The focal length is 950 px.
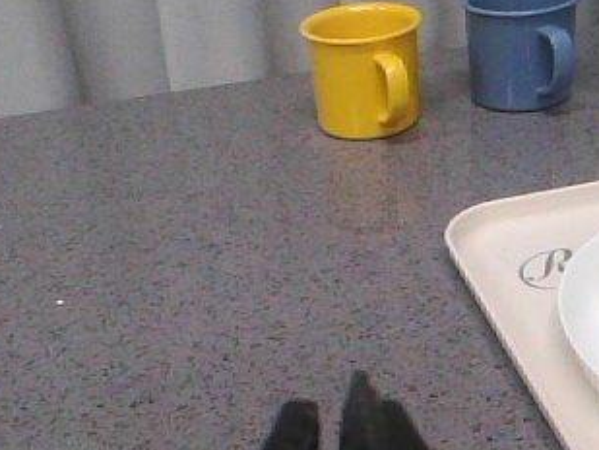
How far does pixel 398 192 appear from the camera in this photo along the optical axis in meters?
0.538

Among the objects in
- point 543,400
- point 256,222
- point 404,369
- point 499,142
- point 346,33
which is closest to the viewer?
point 543,400

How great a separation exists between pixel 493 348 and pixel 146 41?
429 millimetres

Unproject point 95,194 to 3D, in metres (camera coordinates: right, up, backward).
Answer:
(-0.123, 0.018, -0.583)

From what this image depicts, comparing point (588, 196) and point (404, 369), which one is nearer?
point (404, 369)

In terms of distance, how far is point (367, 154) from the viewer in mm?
591

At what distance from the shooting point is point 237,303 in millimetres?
454

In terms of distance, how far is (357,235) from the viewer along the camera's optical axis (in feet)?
1.639

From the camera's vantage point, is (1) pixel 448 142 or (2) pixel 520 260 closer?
(2) pixel 520 260

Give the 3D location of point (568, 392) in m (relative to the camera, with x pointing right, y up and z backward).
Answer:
(0.105, -0.065, -0.364)

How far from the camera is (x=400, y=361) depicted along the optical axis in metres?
0.396

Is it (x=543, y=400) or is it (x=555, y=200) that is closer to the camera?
(x=543, y=400)

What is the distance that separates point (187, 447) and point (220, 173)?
0.253 m

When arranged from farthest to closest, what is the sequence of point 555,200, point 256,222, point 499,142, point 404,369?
point 499,142, point 256,222, point 555,200, point 404,369

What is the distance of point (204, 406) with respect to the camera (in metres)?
0.386

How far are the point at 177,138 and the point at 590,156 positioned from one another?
272mm

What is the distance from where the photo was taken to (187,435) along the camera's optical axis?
0.372 meters

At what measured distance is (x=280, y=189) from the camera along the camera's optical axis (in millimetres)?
561

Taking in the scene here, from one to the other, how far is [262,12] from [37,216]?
252 millimetres

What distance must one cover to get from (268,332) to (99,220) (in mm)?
168

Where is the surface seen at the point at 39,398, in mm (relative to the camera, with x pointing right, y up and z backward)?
(-109, -73, -406)

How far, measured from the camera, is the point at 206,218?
53.9 centimetres

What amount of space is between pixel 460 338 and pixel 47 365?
0.183 m
